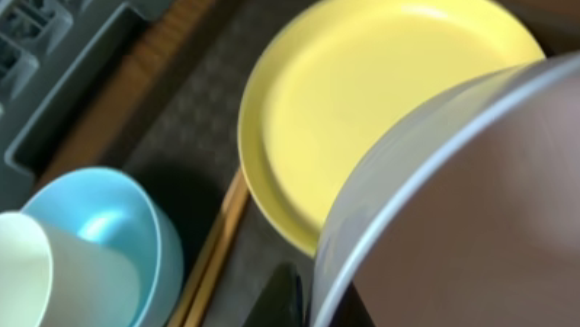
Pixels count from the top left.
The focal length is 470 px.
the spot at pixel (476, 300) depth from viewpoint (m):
0.12
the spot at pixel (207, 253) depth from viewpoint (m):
0.30
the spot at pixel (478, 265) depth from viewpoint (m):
0.12
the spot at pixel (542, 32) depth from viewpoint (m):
0.28
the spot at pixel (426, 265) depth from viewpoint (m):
0.12
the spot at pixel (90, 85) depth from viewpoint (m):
0.38
